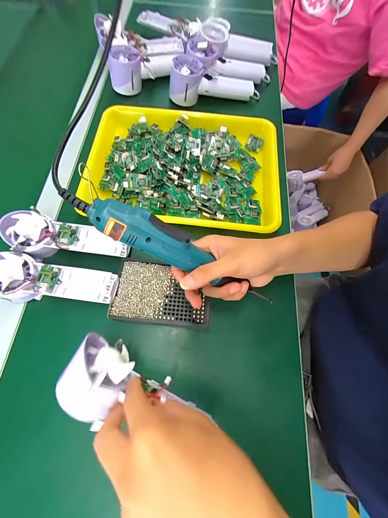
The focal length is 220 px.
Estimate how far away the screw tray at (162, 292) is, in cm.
32.2
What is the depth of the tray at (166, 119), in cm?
40.7
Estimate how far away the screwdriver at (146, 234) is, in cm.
25.2
